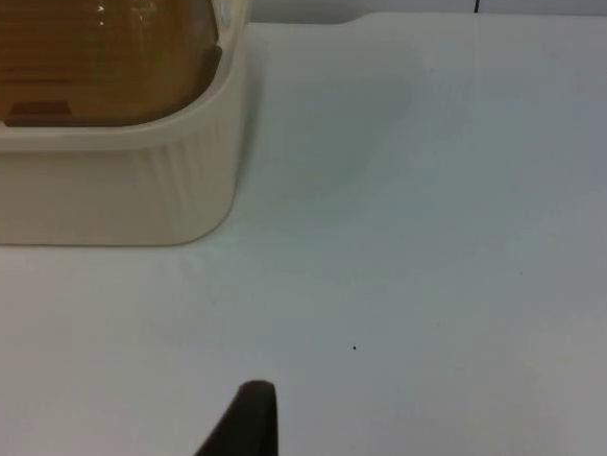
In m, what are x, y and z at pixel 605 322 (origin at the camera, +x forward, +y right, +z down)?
(0.453, 0.215, 0.068)

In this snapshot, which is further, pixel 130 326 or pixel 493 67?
pixel 493 67

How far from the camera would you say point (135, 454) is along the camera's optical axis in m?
0.400

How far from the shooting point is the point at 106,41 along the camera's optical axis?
1.273 ft

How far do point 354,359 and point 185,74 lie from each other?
22.4 centimetres

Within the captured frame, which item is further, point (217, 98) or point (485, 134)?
point (485, 134)

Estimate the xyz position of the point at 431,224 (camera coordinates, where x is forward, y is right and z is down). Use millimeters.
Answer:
(524, 105, -3)

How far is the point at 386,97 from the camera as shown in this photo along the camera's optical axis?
64.7 centimetres

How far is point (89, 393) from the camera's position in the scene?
431mm

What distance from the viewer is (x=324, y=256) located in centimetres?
50.6

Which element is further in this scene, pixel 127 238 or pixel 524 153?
pixel 524 153

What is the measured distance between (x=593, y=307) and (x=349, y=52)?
38.2cm

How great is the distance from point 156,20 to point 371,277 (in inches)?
9.32

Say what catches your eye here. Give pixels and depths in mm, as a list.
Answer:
- amber lid (97, 47): 388 mm

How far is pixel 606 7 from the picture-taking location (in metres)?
0.731

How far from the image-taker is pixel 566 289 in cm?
47.5

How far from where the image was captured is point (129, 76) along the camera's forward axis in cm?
39.7

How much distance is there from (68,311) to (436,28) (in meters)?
0.503
